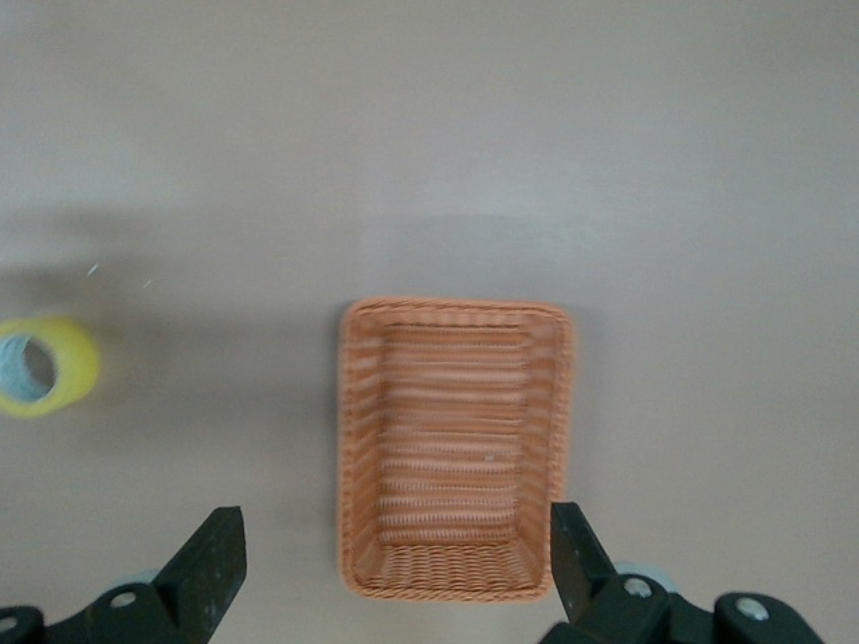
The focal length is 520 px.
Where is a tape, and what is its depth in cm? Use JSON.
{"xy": [48, 354], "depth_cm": 62.0}
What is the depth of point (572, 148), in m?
0.58
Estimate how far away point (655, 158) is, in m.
0.58
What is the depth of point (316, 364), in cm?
61.2
